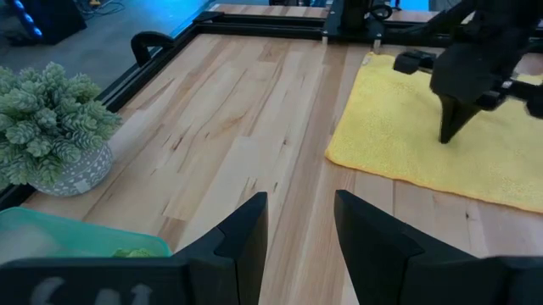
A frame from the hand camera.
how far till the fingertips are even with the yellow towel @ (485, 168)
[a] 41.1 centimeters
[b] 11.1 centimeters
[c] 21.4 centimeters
c
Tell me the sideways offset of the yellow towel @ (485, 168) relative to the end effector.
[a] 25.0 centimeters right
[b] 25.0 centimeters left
a
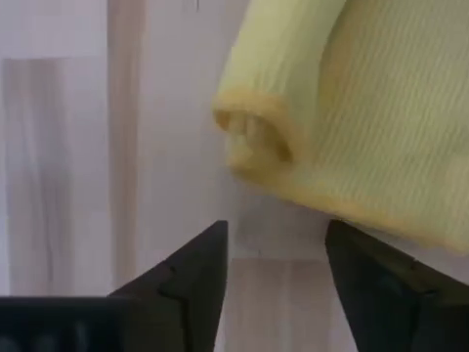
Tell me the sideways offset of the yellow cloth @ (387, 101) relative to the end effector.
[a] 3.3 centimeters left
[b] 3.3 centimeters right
b
